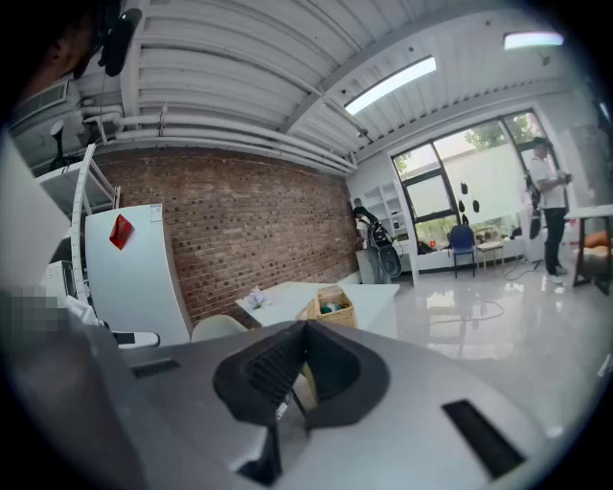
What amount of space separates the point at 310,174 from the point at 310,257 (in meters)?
1.562

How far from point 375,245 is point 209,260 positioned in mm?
2238

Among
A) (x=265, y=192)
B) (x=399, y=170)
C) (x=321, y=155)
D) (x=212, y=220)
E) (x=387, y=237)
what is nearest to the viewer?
(x=212, y=220)

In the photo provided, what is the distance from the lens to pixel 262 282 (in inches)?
64.42

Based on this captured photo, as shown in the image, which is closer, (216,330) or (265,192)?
(216,330)

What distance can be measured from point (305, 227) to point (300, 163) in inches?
47.85

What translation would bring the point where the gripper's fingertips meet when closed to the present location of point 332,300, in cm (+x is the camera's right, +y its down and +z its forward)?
(12.0, 19.1, 51.7)

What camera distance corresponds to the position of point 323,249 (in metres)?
2.397

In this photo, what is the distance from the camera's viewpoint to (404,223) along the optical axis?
7.966ft

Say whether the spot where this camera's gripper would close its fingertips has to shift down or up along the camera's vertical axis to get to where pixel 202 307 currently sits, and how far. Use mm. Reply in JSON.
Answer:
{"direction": "down", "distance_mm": 541}

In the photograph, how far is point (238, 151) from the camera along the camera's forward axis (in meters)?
1.670

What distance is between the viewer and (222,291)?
1332mm

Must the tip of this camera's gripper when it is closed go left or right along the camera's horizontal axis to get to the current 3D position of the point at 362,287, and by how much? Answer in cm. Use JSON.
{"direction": "right", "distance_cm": 35.4}

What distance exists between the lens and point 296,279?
76.76 inches

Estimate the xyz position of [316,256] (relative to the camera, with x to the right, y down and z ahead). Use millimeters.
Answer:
(141, 162, 2268)

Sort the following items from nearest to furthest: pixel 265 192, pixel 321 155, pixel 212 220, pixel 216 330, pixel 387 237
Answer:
pixel 216 330 < pixel 212 220 < pixel 265 192 < pixel 387 237 < pixel 321 155

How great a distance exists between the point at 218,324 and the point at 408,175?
3.867 m

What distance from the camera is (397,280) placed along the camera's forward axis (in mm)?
2606

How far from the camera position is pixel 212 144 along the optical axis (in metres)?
1.304

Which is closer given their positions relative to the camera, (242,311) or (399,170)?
(242,311)

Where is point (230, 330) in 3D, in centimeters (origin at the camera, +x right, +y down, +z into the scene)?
(-47.4, 51.6, 75.6)

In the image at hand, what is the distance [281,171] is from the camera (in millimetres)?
2096

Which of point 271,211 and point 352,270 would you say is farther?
point 352,270

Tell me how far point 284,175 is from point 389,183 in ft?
6.501

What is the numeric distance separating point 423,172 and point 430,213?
34.45 inches

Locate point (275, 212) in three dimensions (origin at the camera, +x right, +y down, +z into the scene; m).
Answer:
(-0.439, -0.461, 1.916)

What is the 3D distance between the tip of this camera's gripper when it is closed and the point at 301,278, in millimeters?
1941
